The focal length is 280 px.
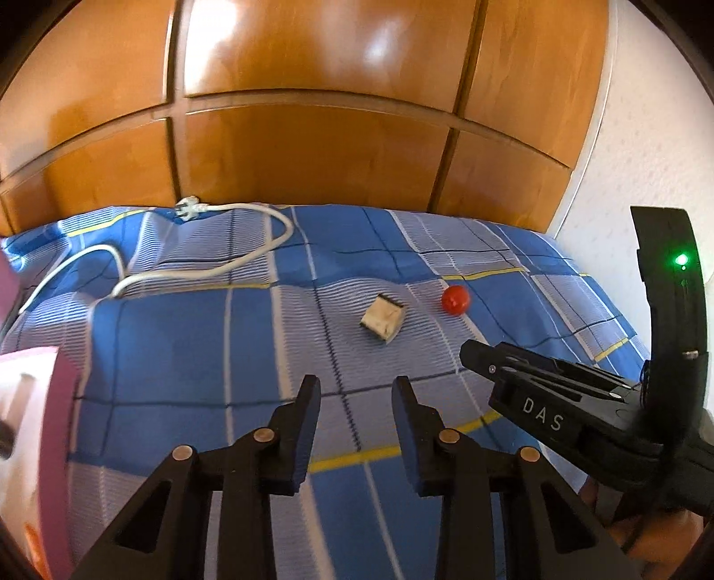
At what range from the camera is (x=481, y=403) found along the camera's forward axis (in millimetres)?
183

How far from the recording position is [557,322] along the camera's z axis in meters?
0.27

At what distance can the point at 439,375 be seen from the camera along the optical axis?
197mm

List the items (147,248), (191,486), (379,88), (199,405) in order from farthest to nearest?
1. (379,88)
2. (147,248)
3. (199,405)
4. (191,486)

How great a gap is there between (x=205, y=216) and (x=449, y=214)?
0.39m

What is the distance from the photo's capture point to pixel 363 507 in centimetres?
12.4

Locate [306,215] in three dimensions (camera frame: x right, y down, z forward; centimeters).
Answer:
(-5.8, -11.5, 31.3)

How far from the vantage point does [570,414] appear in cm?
6.5

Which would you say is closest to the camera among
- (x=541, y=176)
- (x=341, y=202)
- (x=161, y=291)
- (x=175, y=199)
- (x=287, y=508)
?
(x=287, y=508)

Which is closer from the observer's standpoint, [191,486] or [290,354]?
[191,486]

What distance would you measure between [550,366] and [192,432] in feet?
0.75

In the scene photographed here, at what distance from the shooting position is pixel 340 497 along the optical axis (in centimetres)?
12.7

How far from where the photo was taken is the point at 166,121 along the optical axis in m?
0.21

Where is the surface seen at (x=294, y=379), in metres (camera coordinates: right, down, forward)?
(-0.040, 0.046, 0.179)

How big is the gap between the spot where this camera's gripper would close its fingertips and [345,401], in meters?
0.05

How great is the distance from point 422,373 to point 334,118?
311mm

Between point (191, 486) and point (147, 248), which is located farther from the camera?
point (147, 248)

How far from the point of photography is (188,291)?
0.659 ft

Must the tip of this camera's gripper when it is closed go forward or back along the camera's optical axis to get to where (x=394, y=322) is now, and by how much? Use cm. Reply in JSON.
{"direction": "forward", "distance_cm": 6.9}

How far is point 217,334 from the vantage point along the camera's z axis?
0.18m

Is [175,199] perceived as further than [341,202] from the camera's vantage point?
No

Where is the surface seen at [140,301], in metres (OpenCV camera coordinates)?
(-0.175, -0.007, 0.174)

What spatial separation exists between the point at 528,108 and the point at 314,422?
21.42 inches

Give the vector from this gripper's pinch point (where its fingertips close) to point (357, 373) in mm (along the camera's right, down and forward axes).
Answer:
(3, 9, 60)

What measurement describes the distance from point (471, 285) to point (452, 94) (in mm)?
279

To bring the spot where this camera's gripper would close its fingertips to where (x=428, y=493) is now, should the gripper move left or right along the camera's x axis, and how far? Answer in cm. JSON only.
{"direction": "right", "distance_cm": 2.1}

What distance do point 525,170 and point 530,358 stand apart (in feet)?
1.47
